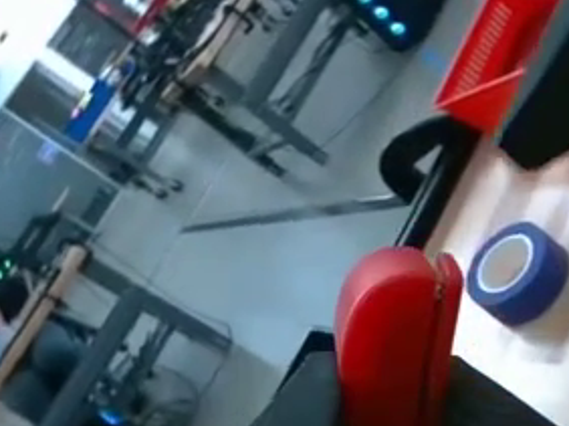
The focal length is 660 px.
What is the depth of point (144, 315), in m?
3.408
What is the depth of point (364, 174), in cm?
309.4
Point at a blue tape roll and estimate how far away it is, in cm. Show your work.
Pixel: (519, 269)
Edge pixels: (487, 310), (550, 239)
Size in the image = √((550 − 487)² + (310 − 239)²) = 95 px
Physical size ≈ 5.6 cm
Depth = focal length × physical size / size in the image = 660 × 5.6 / 95 = 38.9 cm
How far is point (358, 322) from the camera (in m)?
0.089
